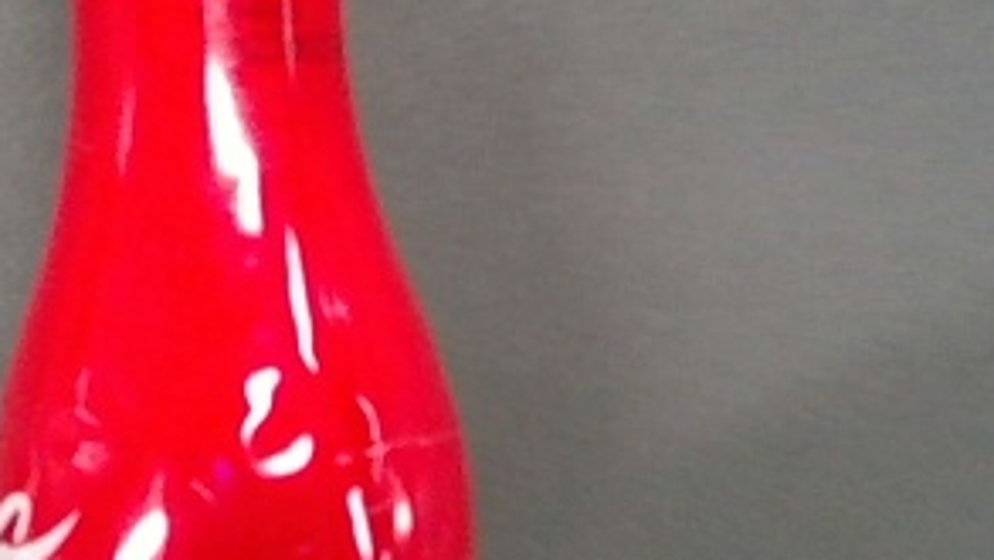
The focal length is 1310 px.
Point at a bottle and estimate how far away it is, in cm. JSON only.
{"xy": [225, 520], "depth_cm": 11.0}
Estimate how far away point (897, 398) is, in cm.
18.0
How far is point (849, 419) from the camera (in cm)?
18.0
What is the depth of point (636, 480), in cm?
17.9
